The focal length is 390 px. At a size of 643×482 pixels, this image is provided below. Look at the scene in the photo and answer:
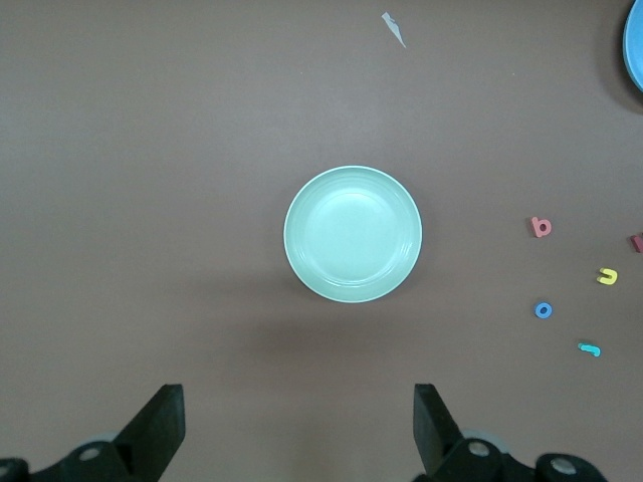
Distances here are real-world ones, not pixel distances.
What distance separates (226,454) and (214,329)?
0.21m

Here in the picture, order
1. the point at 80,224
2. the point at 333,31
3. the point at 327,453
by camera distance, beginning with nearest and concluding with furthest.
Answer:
the point at 333,31, the point at 80,224, the point at 327,453

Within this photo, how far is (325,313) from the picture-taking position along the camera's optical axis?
598 millimetres

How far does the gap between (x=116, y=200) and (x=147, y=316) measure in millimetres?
181

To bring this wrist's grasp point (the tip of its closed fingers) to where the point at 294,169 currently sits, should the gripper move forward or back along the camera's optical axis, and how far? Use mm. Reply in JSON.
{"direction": "forward", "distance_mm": 403}

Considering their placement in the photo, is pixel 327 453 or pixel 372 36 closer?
pixel 372 36

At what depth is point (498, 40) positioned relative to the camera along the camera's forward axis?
0.54m

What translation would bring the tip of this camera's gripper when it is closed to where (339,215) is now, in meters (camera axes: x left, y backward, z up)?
(-0.031, -0.408, 0.106)

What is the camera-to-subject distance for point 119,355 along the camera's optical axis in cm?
60.4

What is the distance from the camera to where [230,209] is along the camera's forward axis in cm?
57.4

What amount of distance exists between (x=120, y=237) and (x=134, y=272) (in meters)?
0.06

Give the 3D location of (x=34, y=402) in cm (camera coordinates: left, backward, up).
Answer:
(46.0, -61.3, -24.9)

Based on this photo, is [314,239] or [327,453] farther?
[327,453]

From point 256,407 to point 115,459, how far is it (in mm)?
558

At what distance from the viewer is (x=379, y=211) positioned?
1.875ft

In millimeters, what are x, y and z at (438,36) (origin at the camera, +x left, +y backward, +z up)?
(-160, -542, 293)

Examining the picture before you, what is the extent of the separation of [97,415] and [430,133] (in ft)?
2.22

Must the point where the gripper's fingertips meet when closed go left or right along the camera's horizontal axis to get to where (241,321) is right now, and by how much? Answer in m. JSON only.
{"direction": "left", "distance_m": 0.117}

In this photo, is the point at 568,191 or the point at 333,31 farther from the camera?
the point at 568,191

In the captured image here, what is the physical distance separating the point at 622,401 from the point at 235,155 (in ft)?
2.38

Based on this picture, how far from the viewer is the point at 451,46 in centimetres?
54.4

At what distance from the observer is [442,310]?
600 mm

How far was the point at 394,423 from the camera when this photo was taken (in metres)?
0.62

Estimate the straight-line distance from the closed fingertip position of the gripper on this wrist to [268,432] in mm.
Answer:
525

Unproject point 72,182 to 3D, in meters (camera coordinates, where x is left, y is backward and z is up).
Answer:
(0.369, -0.565, 0.093)

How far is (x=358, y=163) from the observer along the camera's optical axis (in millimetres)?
567

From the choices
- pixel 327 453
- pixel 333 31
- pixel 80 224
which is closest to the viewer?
pixel 333 31
